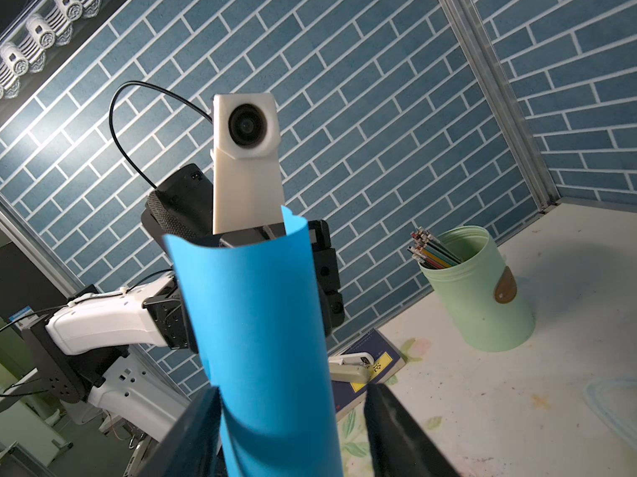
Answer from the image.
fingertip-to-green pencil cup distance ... 408 mm
